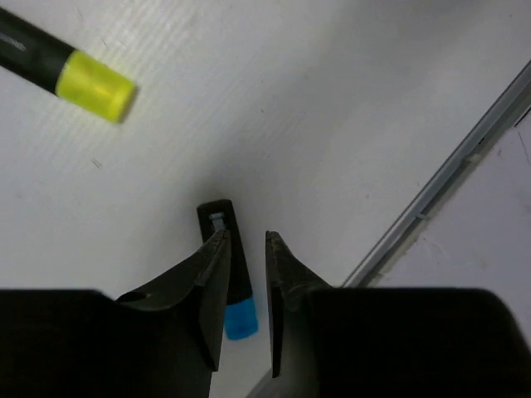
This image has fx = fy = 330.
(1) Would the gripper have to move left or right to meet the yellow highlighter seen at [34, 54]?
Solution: Left.
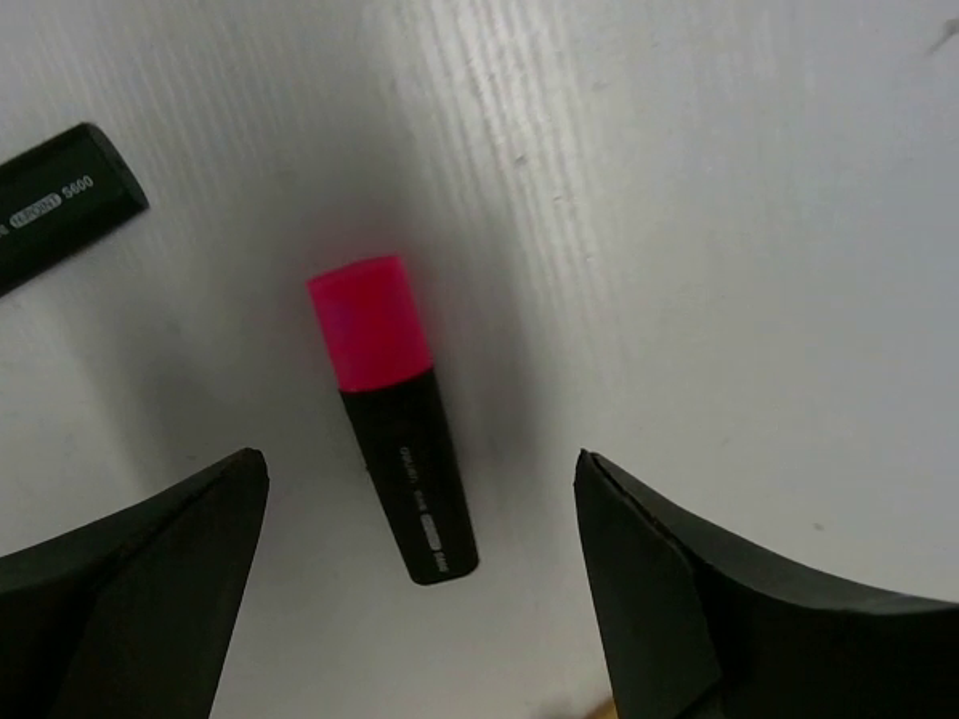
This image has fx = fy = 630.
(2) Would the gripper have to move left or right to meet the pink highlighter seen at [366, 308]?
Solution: Left.
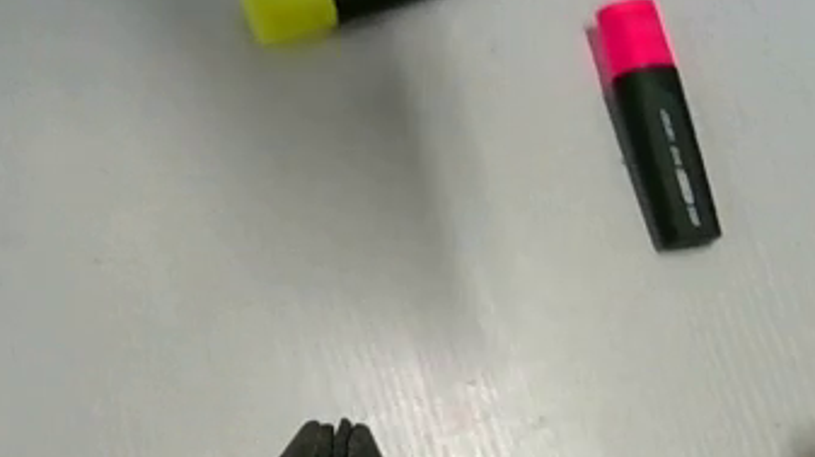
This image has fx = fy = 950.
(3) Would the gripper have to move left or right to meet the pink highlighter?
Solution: Right.
